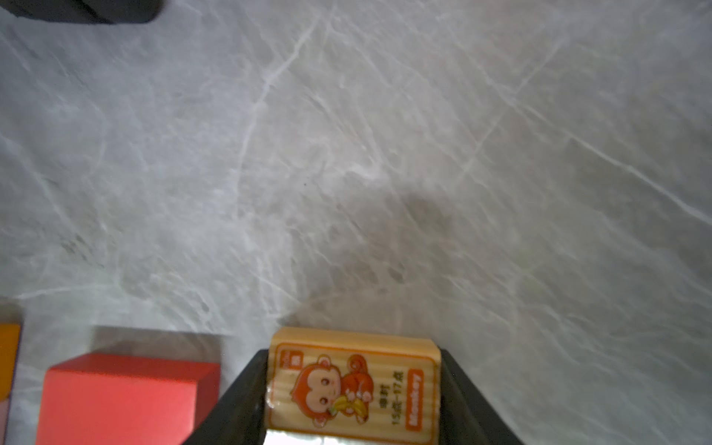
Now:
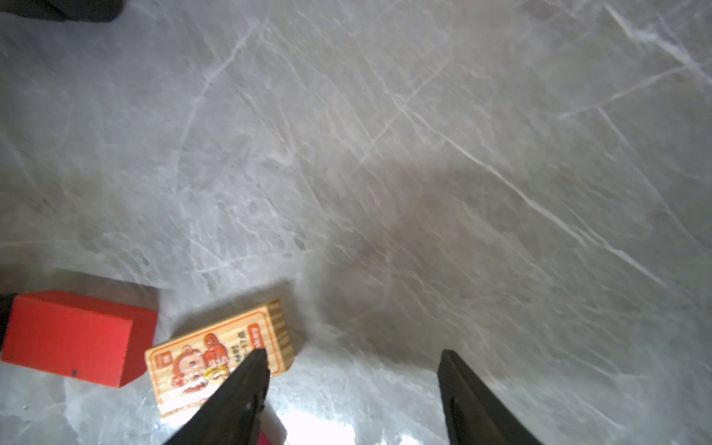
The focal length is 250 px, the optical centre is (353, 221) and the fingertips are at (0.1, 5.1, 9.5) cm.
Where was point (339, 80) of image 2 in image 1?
[430, 73]
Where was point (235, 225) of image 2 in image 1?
[314, 256]
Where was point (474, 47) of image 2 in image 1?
[594, 22]
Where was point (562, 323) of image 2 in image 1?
out of view
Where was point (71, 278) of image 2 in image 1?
[114, 333]
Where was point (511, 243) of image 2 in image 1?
[670, 262]
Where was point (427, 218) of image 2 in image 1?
[556, 235]
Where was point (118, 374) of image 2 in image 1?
out of view
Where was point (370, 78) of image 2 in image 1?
[467, 68]
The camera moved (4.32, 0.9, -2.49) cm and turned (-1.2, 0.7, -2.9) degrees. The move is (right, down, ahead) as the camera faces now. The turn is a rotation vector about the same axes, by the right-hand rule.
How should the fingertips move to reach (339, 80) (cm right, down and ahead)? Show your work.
Same point in image 1: (430, 73)
Lens distortion: small
Without the rotation = (430, 73) rotated by (1.2, -0.7, 2.9) degrees = (435, 71)
Shift in x = 435 - 339 = 96 px
Pixels from centre = 435 - 353 = 82 px
Depth = (focal length * move right - pixels from centre * move ahead) / shift = (250 * 4.32 - 82 * (-2.49)) / 96 = (1080 - (-204.18)) / 96 = 1284.18 / 96 = 13.4 cm
Right of the camera ≈ -0.7 cm
Down from the camera ≈ -7.1 cm
From the fingertips = (right, down, depth) - fingertips = (-0.7, -7.1, 13.4) - (0.1, 5.1, 9.5) = (-0.8, -12.2, 3.9) cm
Is that point where the fingertips would close? no
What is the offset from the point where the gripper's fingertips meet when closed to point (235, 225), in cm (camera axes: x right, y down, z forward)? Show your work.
Same point in image 1: (314, 256)
Lens distortion: small
Without the rotation = (314, 256) rotated by (1.2, -0.7, 2.9) degrees = (309, 249)
Shift in x = 309 - 235 = 74 px
Pixels from centre = 309 - 353 = -44 px
Depth = (focal length * move right - pixels from centre * move ahead) / shift = (250 * 4.32 - (-44) * (-2.49)) / 74 = (1080 - 109.56) / 74 = 970.44 / 74 = 13.1 cm
Right of the camera = (x - centre x) * depth / focal length = (235 - 353) * 13.1 / 250 = -6.2 cm
Down from the camera = (y - centre y) * depth / focal length = (225 - 221) * 13.1 / 250 = 0.2 cm
From the fingertips = (right, down, depth) - fingertips = (-6.2, 0.2, 13.1) - (0.1, 5.1, 9.5) = (-6.3, -4.9, 3.6) cm
Is that point where the fingertips would close? no
